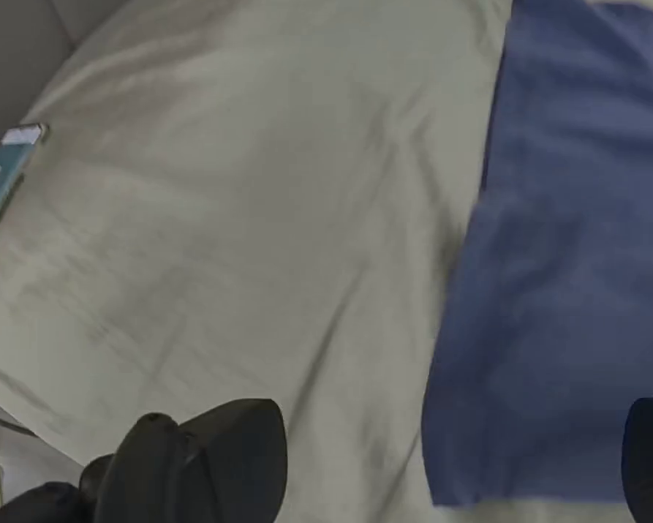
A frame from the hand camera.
Prompt: how far away is pixel [594, 176] from pixel [506, 9]
Options: 14.6 in | 3.6 in | 7.2 in
Response: 7.2 in

Prompt: how far away is pixel [175, 210] from pixel [478, 379]
Options: 12.6 in | 21.3 in | 7.5 in
Response: 7.5 in

Prompt: how far away is pixel [211, 57] from pixel [251, 66]
Options: 18.0 in | 1.9 in | 8.5 in | 4.0 in
Response: 1.9 in

Prompt: How much deeper does pixel [251, 66] sit in the image than pixel [478, 379]?
Options: 2.6 in | 5.3 in | 10.8 in
Response: 5.3 in

Prompt: which one is more distant pixel [506, 9] or pixel [594, 176]
Options: pixel [506, 9] | pixel [594, 176]
Response: pixel [506, 9]

